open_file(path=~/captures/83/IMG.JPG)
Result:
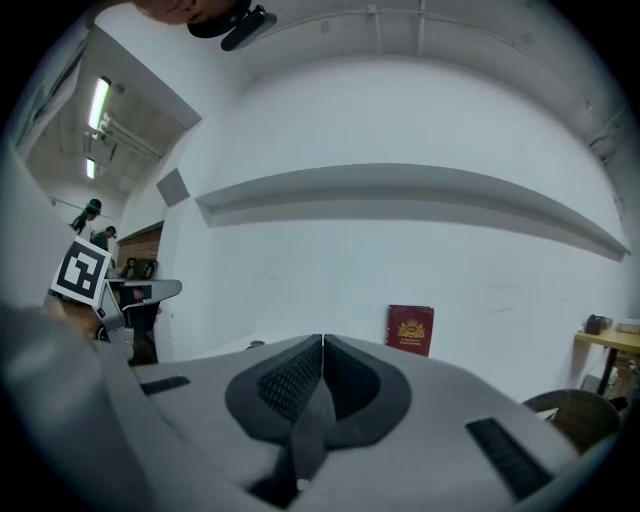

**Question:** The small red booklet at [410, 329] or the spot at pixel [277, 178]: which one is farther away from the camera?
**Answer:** spot at pixel [277, 178]

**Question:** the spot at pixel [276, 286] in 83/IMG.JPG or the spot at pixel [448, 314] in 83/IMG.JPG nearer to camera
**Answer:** spot at pixel [448, 314] in 83/IMG.JPG

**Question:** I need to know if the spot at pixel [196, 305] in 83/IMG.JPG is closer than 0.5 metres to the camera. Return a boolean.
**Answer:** False

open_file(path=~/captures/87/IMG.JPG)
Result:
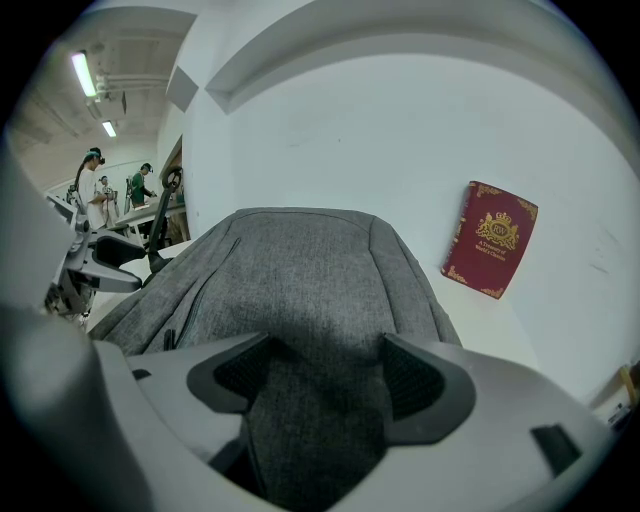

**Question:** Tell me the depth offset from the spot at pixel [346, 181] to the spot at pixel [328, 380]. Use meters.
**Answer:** -0.30

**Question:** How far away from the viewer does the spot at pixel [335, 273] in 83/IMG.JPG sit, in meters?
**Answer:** 0.59

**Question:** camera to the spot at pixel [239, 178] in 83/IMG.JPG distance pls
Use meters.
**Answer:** 0.63

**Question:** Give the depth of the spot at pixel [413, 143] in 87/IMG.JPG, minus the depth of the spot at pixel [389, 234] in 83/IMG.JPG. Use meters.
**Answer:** -0.28

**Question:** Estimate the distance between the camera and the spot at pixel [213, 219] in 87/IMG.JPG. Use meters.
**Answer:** 0.79

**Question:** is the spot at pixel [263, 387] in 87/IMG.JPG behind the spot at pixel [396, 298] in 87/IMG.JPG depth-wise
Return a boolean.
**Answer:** False

